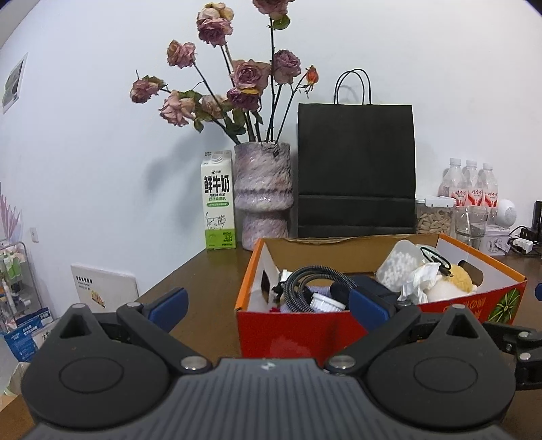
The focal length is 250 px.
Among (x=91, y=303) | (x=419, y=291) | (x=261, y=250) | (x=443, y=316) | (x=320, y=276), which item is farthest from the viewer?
(x=91, y=303)

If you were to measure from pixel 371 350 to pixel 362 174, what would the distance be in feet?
1.578

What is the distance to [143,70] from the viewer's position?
642mm

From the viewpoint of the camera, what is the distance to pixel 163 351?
2.49 inches

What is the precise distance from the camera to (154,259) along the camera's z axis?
768 mm

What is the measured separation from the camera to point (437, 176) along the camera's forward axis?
0.551 metres

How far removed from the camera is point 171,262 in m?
0.757

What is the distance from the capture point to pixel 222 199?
576 mm

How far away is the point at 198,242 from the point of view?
0.721 meters

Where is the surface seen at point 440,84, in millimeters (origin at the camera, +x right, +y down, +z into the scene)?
(469, -389, 488)

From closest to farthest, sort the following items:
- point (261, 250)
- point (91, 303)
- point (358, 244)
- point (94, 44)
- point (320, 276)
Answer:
point (320, 276), point (261, 250), point (358, 244), point (94, 44), point (91, 303)

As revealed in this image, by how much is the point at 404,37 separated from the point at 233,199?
2.158ft

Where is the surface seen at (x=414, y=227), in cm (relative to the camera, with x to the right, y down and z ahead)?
(31.8, 0.2, 48.9)

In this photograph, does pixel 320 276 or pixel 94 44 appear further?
pixel 94 44

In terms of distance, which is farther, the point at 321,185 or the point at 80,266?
the point at 80,266

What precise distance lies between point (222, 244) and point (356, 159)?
1.179 feet

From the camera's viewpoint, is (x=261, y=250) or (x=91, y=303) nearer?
(x=261, y=250)

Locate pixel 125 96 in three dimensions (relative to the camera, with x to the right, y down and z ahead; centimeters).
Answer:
(-48.6, -43.9, 67.2)

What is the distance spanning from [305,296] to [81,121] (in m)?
1.019

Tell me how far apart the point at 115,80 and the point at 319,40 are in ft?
2.267

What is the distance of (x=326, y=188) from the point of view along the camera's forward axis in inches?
20.16

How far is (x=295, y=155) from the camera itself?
1.962ft

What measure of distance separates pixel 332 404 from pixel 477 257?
0.373 m
